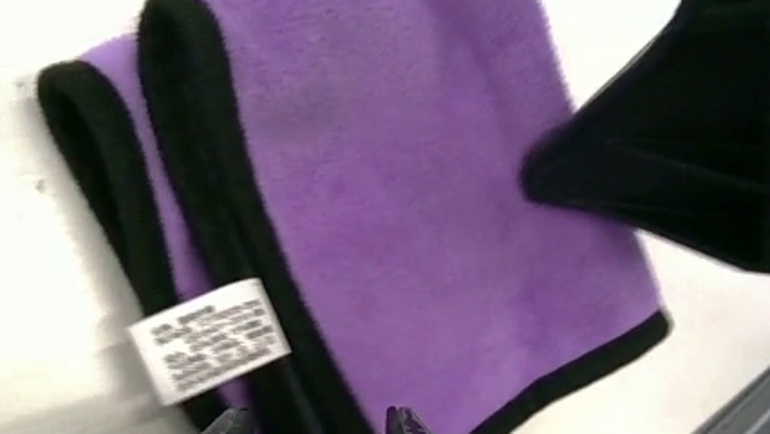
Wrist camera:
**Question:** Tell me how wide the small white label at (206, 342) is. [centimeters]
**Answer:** 2.0

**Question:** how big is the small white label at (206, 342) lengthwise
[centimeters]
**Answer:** 3.2

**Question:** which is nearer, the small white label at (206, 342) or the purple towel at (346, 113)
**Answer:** small white label

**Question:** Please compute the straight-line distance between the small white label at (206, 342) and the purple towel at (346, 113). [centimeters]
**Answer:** 7.7

